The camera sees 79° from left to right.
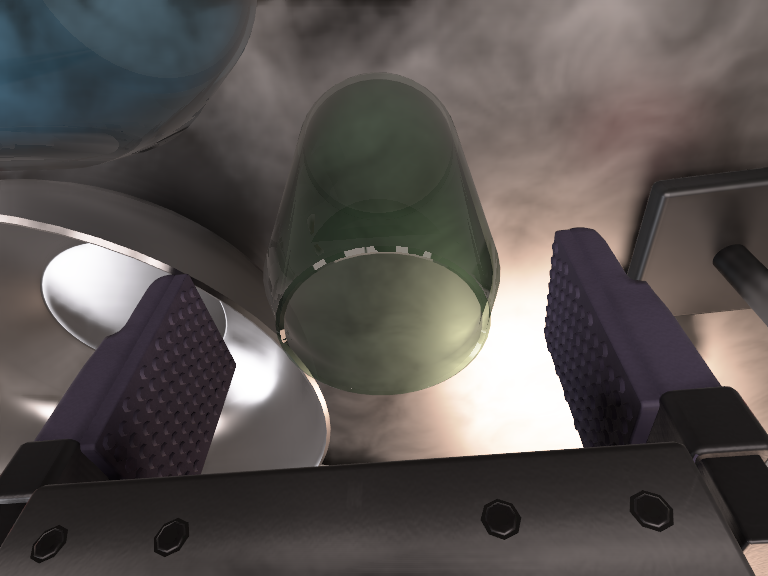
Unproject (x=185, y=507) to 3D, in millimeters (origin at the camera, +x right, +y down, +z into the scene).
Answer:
(-28, 31, 65)

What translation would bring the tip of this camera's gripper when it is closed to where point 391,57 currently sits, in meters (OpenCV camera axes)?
(0.006, -0.109, 0.079)

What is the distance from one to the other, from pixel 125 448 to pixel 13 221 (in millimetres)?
114

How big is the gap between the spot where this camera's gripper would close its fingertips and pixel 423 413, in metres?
0.289

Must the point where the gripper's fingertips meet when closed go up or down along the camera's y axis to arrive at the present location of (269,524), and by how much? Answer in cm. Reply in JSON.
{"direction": "down", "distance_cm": 2.6}

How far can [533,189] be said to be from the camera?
0.257 metres

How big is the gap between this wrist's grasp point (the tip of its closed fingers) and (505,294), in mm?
196

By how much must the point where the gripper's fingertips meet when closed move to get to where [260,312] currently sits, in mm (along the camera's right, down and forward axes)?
(-51, 6, 68)

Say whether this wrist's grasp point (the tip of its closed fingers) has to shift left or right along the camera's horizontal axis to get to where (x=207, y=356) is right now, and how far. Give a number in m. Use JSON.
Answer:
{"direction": "left", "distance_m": 0.046}

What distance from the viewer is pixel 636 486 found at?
5.8 centimetres

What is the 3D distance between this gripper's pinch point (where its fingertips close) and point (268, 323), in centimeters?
8.3

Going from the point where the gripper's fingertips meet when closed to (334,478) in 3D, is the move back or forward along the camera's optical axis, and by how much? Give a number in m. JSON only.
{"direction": "back", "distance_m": 0.066}

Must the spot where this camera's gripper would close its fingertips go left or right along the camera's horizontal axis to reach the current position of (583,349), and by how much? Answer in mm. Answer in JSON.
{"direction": "right", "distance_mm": 45}

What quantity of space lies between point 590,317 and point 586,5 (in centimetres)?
17.0

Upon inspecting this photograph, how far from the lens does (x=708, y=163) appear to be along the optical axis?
0.249 meters

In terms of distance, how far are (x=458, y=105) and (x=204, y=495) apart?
0.208 meters

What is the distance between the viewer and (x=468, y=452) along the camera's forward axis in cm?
44.4

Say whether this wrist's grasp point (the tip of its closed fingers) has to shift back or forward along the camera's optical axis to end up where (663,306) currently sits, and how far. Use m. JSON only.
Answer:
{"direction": "back", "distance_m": 0.042}

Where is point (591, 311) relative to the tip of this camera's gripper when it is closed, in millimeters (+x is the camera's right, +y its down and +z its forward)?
(44, 0, -37)

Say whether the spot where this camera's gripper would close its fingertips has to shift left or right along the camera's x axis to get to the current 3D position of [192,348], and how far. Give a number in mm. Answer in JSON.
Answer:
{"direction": "left", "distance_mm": 48}
